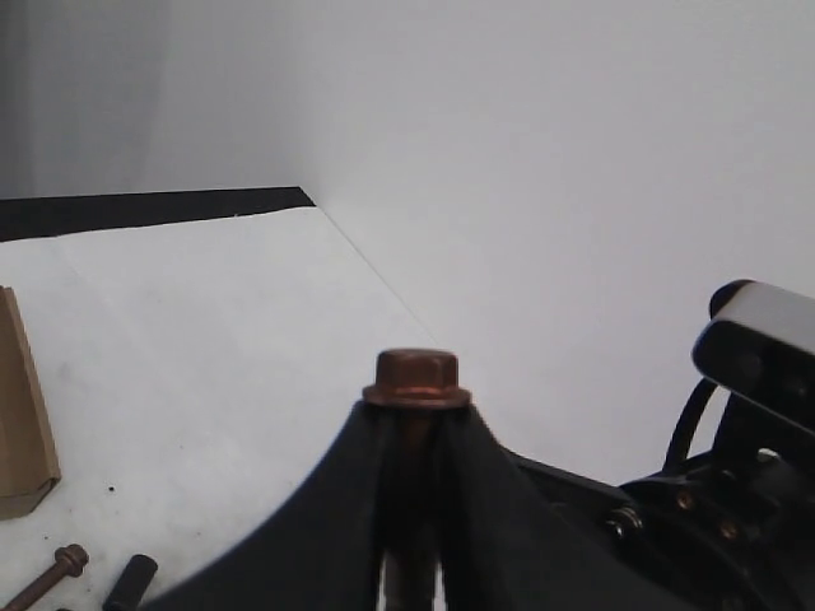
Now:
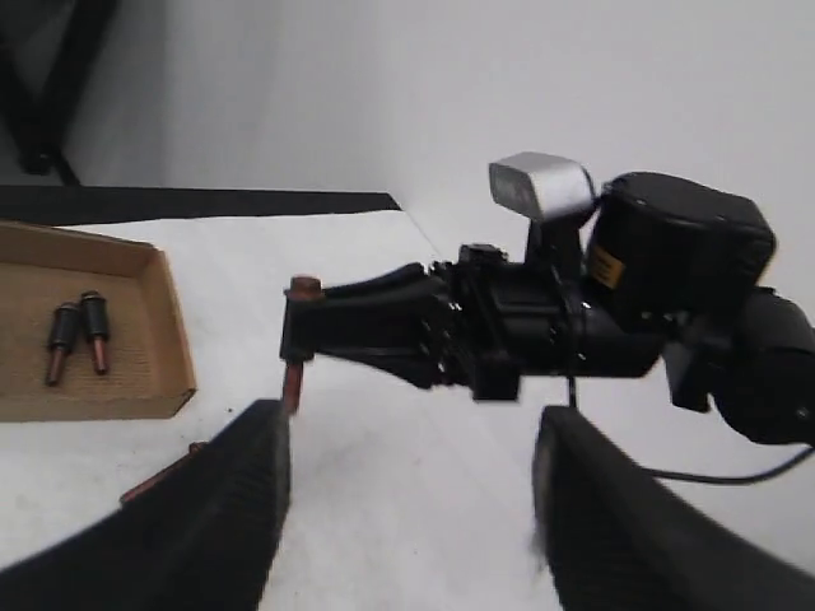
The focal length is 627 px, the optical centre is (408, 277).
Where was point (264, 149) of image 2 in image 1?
[147, 139]
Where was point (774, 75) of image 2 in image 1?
[723, 54]
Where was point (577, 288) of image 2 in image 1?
moved
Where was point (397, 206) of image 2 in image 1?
[311, 202]
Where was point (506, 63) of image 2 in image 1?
[425, 39]
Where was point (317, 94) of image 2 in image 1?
[207, 75]
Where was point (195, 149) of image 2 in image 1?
[63, 139]
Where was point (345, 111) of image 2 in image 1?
[242, 94]
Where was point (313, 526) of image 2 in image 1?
out of view
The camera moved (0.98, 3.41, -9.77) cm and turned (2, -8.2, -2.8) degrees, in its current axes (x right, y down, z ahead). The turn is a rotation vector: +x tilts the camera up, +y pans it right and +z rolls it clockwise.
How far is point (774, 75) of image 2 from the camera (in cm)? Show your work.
Same point in image 1: (723, 54)
Lens distortion: small
With the camera's turn undone = (723, 54) rotated by (-2, 8.2, 2.8) degrees = (851, 79)
Shift in x = 851 − 774 = 77 px
Pixels from centre = 851 − 408 = 443 px
Depth = (focal length × move right − pixels from centre × move ahead) / shift = (627 × 0.98 − 443 × (-9.77)) / 77 = (614.46 − (-4328.11)) / 77 = 4942.57 / 77 = 64.2 cm
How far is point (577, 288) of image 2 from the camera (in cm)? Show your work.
Same point in image 1: it moved, so can't triangulate
Depth by eye ≈ 31.4 cm
